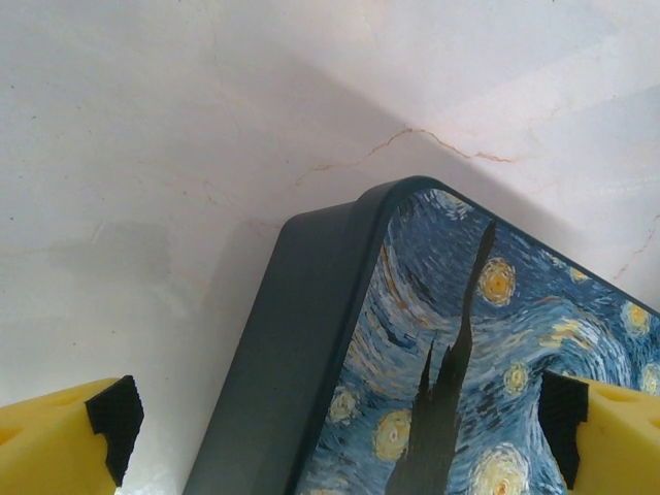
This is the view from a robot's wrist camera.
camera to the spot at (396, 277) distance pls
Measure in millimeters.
Roughly 92 millimeters from the viewpoint.
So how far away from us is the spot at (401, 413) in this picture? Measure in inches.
4 inches, roughly.
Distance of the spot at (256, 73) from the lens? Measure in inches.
About 6 inches from the camera.
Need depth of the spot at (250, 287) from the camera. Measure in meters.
It's roughly 0.15 meters from the lens.
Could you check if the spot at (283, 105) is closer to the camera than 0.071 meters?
no
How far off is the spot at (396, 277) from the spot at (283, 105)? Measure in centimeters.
Somewhere around 10 centimeters.
